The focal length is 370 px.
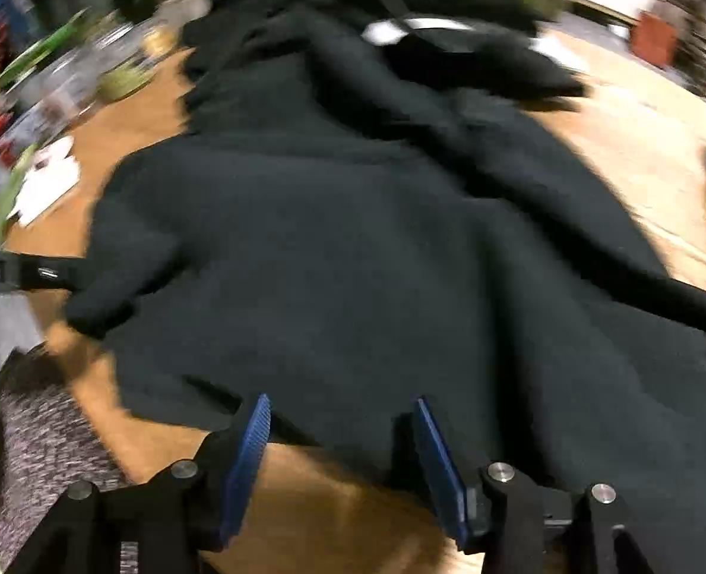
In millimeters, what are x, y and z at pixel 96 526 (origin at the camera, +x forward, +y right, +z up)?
(48, -52, -48)

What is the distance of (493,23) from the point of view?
0.32 m

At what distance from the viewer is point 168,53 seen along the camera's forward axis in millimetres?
503

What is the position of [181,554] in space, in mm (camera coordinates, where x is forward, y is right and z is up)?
(47, -30, -47)

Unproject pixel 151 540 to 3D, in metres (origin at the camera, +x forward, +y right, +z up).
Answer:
(0.049, -0.038, -0.047)

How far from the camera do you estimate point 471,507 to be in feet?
0.22

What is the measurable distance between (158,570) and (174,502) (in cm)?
2.1

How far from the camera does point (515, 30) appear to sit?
1.062 feet

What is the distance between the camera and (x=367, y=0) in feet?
1.07

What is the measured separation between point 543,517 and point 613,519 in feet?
0.06

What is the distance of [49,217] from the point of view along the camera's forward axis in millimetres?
291

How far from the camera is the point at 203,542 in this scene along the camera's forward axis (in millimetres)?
57

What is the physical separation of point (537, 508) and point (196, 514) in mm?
75

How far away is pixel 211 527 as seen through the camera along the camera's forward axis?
5.8 cm

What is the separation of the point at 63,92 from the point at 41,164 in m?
0.15

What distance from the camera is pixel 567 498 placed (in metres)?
0.07
